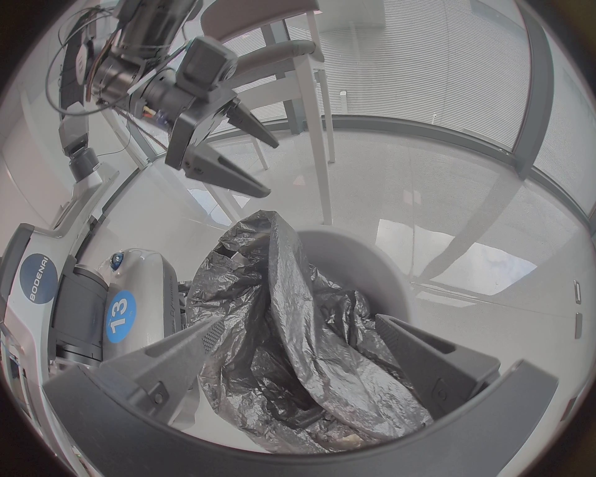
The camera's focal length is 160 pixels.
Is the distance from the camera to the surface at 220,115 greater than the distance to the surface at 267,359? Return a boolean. false
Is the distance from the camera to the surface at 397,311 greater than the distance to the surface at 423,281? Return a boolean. false
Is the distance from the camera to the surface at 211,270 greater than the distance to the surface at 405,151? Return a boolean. false
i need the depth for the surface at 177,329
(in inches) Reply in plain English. Its depth is about 8.8 inches.
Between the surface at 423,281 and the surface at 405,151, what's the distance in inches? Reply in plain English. Estimated: 25.9 inches.
